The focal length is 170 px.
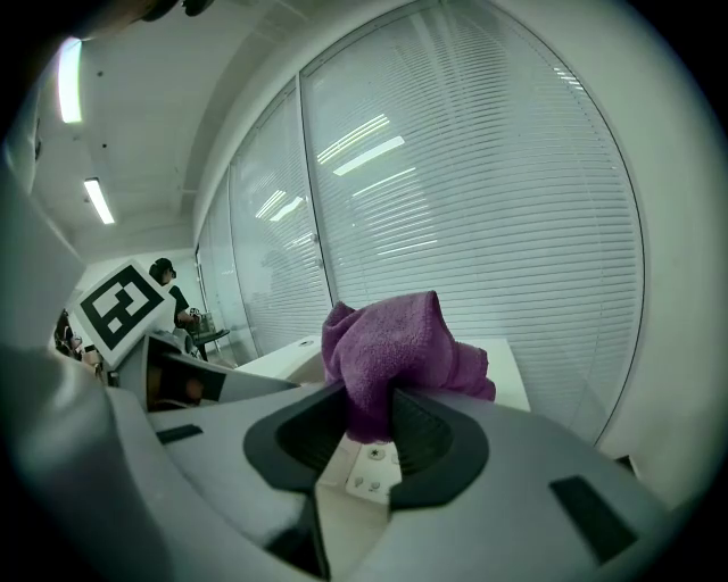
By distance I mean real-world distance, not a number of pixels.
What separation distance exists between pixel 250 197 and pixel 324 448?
4.768 ft

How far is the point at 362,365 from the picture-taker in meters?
0.096

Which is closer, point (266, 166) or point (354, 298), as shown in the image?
point (354, 298)

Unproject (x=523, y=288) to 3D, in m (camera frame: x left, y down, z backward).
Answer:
(-0.428, -0.014, -0.369)

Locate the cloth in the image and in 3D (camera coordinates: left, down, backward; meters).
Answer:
(393,347), at (-0.016, 0.032, -0.097)

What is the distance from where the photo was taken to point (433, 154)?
0.416 metres

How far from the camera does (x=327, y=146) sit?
0.606m

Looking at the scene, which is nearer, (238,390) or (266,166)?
(238,390)

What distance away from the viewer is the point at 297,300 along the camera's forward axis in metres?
0.865

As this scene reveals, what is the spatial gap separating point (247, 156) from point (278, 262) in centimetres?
104.6

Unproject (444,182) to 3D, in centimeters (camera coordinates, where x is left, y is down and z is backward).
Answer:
(-22.8, -32.5, -42.5)

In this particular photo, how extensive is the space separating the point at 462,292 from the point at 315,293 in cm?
60.1

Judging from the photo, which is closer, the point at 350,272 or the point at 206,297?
the point at 350,272

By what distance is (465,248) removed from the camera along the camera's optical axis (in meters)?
0.437

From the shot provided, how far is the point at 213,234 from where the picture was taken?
5.549 ft

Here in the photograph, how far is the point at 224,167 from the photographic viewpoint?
1.238 metres

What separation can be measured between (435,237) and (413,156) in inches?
10.82

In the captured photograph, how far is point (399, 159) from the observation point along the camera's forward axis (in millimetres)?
474
